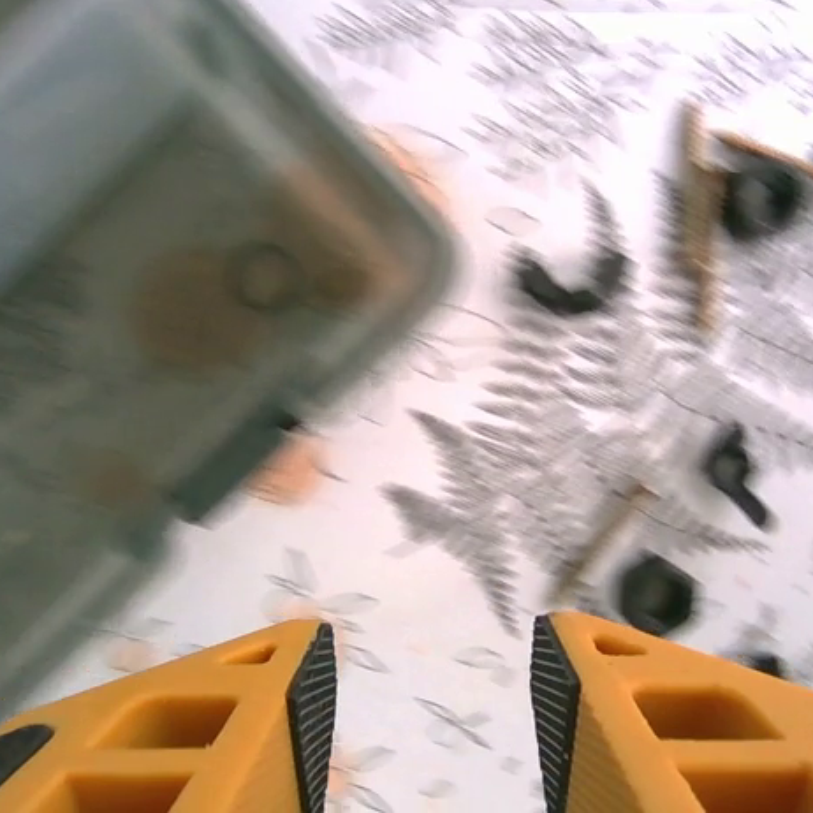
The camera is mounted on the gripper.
[INFO] gripper tip distance to the black hex nut at (651, 593): 9.5 centimeters
